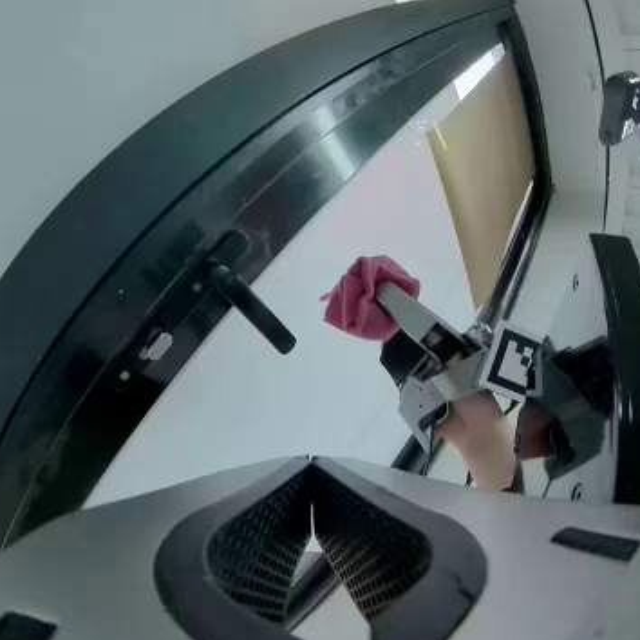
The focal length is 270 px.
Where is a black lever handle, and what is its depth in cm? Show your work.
Pixel: (228, 282)
Endpoints: (212, 267), (291, 346)
Size in the image = sqrt((291 - 212)^2 + (346 - 267)^2) = 112 px
Physical size ≈ 11.1 cm
Distance = focal length * physical size / size in the image = 270 * 11.1 / 112 = 26.8 cm
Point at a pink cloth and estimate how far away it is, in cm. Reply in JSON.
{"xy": [351, 308], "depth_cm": 29.7}
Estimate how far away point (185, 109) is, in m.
0.185
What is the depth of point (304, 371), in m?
0.463
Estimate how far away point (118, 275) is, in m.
0.189
